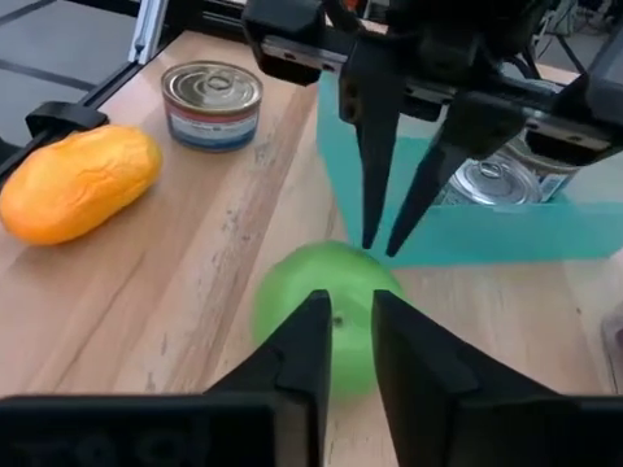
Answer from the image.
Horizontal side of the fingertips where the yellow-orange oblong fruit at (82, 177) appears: left
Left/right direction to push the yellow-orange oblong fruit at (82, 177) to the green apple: right.
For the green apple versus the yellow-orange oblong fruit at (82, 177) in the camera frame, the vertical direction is down.
